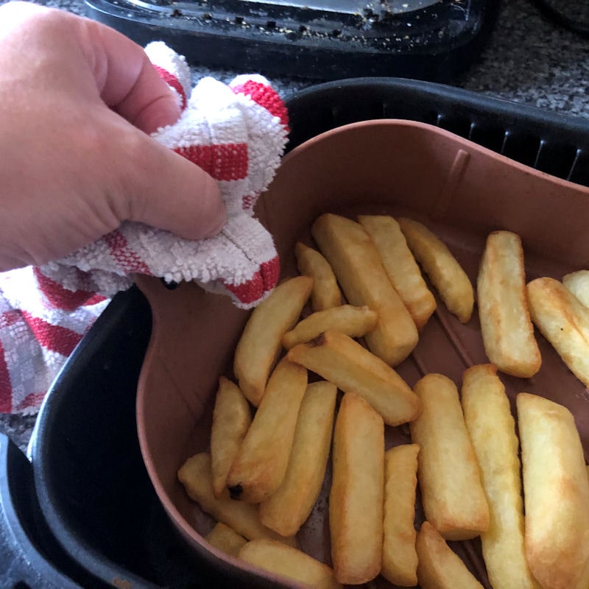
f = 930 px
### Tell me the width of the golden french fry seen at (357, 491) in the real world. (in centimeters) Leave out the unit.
2.0

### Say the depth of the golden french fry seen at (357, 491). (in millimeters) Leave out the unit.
344

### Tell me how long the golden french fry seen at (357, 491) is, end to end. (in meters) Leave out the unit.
0.070

